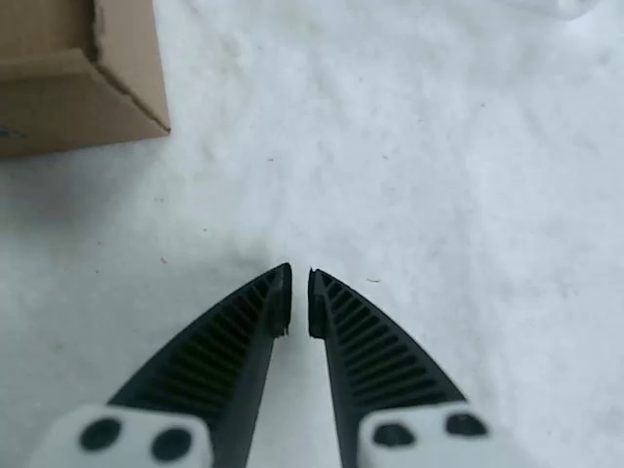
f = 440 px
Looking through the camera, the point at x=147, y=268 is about 181 mm away.
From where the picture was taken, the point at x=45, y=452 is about 69 mm away.
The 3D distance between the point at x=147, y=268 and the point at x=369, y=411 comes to 126 mm.
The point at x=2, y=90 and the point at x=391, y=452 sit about 120 mm from each other.
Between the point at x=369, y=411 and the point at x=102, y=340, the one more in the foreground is the point at x=369, y=411.
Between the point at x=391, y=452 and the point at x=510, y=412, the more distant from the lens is the point at x=510, y=412.
